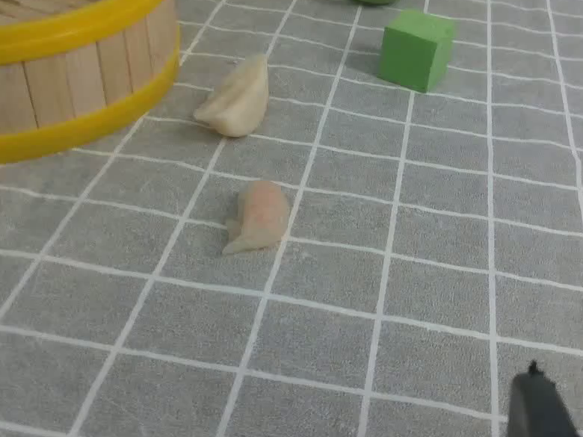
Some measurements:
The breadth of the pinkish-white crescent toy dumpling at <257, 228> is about two centimetres.
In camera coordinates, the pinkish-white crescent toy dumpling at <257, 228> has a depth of thirty centimetres.
